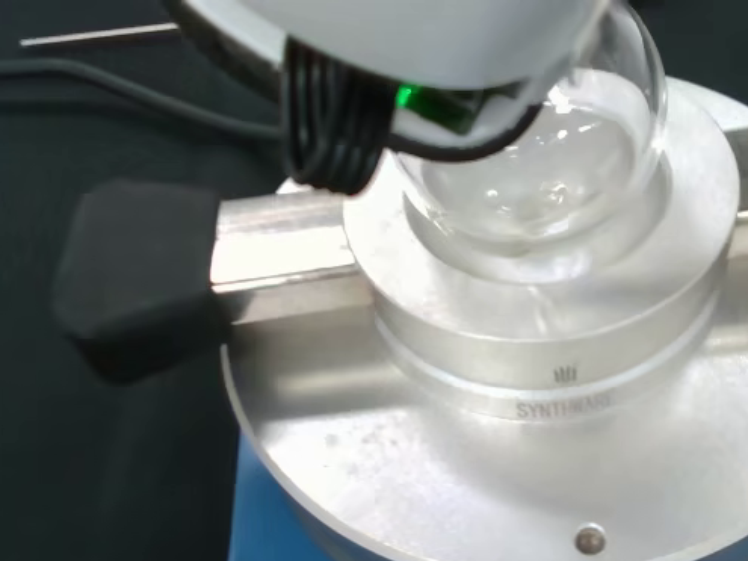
Looking at the black handle located at (136, 306), how wide is it? Say it as you would aloud.

Three centimetres

Tell me the actual length of the black handle located at (136, 306). Say it as you would aloud.

Four centimetres

I want to know how far the black handle located at (136, 306) is from the camera. Say it as you would aloud.

Eighteen centimetres

